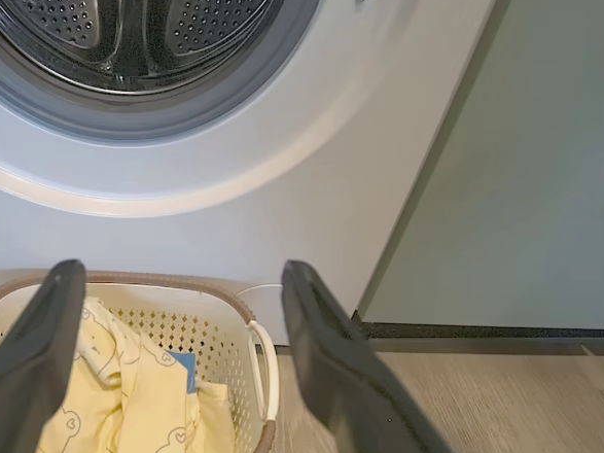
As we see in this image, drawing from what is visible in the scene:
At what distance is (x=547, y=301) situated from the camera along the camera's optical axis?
725mm

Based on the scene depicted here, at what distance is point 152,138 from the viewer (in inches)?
18.67

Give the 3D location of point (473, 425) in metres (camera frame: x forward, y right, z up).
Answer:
(0.713, 0.210, -0.252)

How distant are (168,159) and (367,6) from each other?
0.225 metres

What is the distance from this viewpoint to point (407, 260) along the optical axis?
623mm

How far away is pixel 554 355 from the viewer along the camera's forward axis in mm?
861

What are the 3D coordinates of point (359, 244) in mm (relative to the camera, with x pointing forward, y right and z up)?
(590, 59, -20)

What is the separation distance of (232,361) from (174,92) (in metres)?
0.292

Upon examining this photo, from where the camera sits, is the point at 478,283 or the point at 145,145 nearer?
the point at 145,145

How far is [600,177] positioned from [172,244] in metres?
0.451

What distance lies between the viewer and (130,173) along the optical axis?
0.488 m

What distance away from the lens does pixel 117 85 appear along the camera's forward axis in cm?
46.3

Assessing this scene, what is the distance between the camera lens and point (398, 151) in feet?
1.690

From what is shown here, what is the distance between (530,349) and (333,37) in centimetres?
62.0

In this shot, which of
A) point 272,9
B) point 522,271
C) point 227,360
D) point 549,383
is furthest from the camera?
point 549,383

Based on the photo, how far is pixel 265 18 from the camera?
1.414 feet

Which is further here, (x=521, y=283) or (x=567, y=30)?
(x=521, y=283)

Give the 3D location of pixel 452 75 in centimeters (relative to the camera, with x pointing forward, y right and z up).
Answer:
(47.2, 12.6, 13.1)

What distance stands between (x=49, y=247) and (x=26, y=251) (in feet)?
0.091

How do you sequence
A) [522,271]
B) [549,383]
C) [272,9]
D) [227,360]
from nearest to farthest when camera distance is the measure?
[272,9], [227,360], [522,271], [549,383]

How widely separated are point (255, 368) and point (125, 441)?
14.2cm

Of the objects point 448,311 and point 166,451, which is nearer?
point 166,451

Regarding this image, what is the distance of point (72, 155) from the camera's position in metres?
0.461
